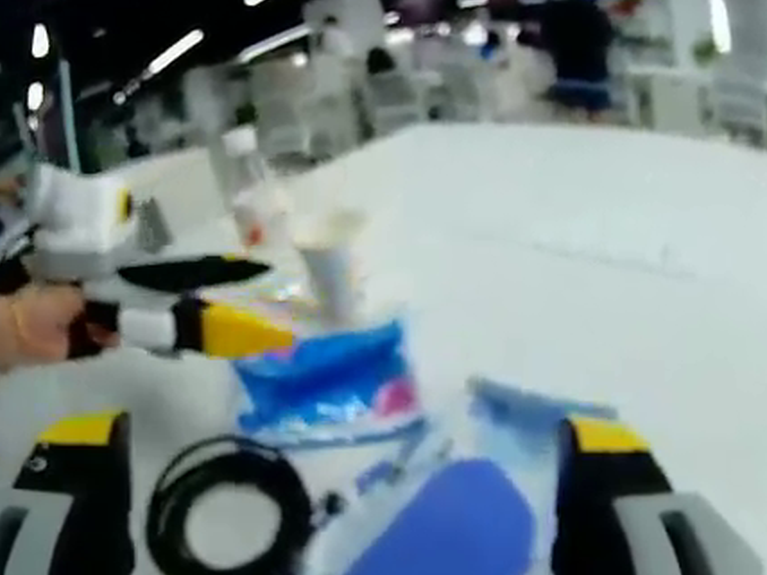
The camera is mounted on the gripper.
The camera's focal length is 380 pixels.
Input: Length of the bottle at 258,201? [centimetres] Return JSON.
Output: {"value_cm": 12.0}
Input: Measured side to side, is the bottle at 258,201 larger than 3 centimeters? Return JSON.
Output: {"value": true}
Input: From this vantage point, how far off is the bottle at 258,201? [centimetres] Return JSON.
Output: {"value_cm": 35.2}
